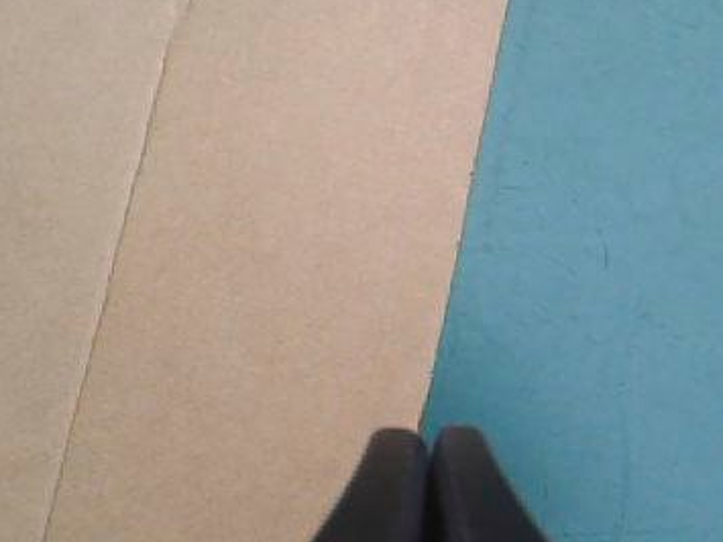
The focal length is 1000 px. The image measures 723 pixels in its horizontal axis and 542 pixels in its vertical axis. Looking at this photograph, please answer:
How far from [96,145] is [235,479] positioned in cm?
10.6

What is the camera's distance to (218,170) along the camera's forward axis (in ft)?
0.992

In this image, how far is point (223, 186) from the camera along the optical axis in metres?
0.302

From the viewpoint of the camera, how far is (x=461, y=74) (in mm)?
303

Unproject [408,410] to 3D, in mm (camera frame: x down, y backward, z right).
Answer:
(40, -292, 14)

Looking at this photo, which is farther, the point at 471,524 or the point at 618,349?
the point at 618,349

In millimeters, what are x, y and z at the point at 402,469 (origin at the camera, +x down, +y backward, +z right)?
(21, -106, 4)

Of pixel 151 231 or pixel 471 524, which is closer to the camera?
pixel 471 524

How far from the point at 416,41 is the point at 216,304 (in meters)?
0.100

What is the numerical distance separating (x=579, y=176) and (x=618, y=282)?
3.4 cm

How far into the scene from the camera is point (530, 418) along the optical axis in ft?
0.954

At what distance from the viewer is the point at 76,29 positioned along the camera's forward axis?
0.308m

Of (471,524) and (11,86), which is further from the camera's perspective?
(11,86)

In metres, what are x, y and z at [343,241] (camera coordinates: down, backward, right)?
(-0.009, -0.298, -0.005)

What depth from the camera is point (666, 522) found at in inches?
11.24

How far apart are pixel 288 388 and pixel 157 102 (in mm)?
94

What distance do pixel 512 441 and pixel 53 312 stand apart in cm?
13.7

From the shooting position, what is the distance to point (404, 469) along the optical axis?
4.16 inches

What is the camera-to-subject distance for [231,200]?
0.301 m

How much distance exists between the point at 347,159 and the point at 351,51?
1.33 inches

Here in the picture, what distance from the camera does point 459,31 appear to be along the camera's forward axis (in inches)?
12.01
